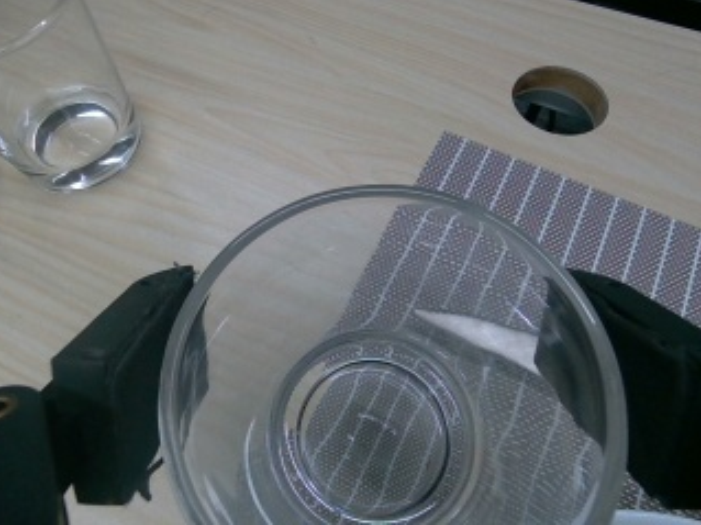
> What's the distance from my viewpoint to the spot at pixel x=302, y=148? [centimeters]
Approximately 24.6 cm
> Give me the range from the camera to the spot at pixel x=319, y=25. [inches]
Approximately 11.4 in
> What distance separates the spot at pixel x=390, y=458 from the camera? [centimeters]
Approximately 12.0 cm
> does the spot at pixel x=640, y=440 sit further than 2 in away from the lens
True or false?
True
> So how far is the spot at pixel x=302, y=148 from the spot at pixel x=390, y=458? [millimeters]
Approximately 170 mm
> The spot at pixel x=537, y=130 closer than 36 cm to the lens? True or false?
True
